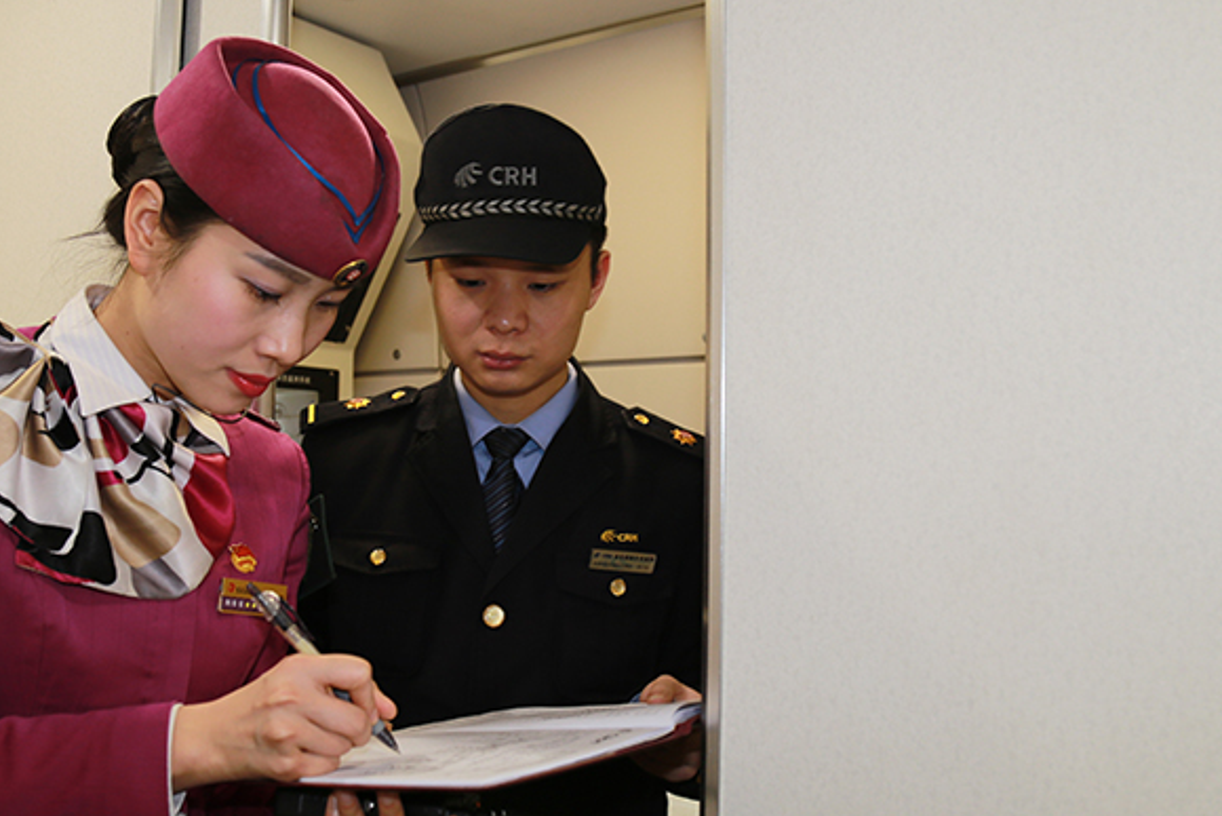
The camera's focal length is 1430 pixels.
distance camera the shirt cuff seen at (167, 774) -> ~87.5 centimetres
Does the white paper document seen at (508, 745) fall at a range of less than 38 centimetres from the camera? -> no
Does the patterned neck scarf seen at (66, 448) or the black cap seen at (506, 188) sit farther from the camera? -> the black cap
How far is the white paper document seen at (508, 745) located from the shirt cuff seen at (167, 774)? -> ~21.0 centimetres
